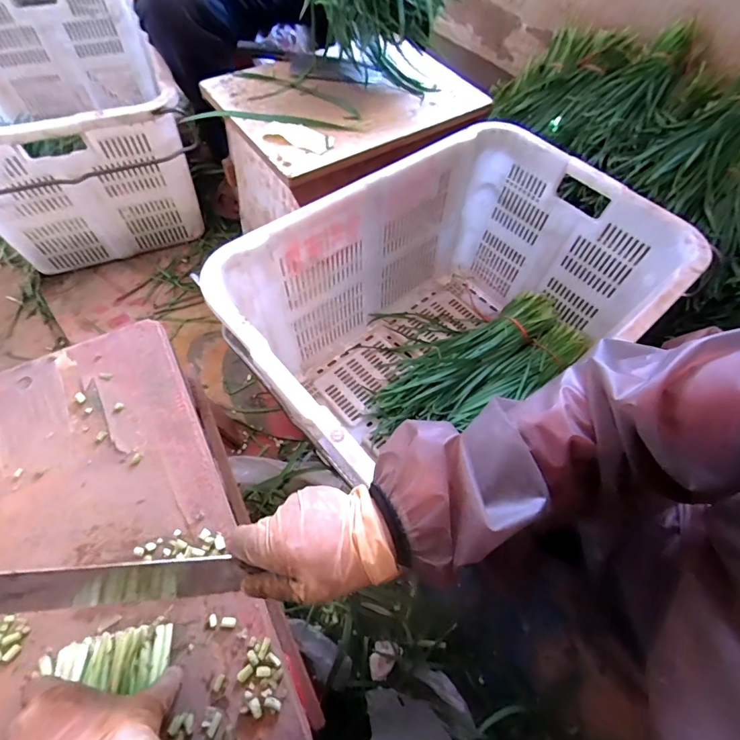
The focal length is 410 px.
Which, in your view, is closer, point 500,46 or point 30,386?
point 30,386

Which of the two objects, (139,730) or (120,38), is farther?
(120,38)

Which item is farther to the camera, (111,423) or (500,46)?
(500,46)

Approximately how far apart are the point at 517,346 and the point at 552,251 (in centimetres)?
21.2

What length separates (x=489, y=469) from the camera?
284mm

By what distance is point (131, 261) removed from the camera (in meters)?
1.02

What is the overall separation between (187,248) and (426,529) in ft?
3.29

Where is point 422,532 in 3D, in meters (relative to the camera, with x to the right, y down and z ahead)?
(0.034, 0.107, 0.269)

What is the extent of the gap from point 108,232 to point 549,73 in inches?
44.78

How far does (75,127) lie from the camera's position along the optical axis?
72.1 centimetres

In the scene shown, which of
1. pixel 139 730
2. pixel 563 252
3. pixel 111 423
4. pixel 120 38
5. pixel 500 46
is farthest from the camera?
pixel 500 46

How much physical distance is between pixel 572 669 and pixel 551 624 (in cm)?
6.4

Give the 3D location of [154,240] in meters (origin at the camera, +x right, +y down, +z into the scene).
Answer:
(-0.529, -0.319, 1.007)

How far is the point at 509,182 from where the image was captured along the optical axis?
2.801 ft

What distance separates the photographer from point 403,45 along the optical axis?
2.402 ft

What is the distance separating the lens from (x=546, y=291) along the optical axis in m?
0.91

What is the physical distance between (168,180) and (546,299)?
2.826 feet

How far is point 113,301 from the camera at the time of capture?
0.95 meters

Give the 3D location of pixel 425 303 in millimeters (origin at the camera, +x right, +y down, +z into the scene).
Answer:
(137, -165, 1013)

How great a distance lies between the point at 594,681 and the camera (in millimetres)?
643

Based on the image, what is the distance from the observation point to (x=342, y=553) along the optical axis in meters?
0.27

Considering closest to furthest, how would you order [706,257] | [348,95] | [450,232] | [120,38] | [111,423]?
1. [111,423]
2. [706,257]
3. [348,95]
4. [450,232]
5. [120,38]

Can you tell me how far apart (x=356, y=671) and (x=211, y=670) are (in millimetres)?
301
